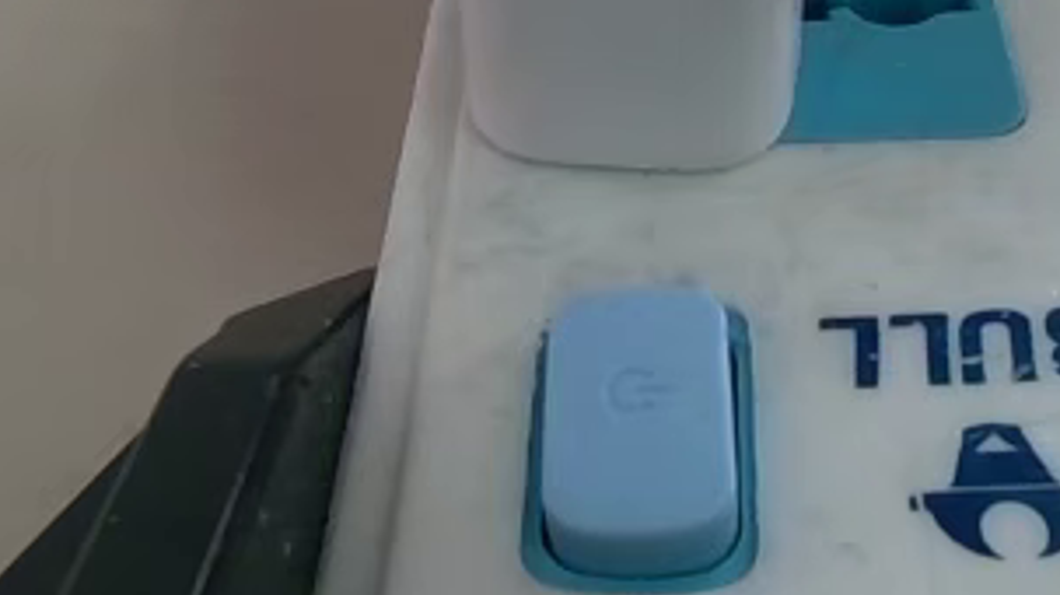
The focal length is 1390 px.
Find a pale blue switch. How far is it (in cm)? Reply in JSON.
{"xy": [641, 425], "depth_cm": 7.8}
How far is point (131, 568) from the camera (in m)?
0.067
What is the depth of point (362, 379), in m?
0.087
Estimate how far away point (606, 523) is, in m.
0.074
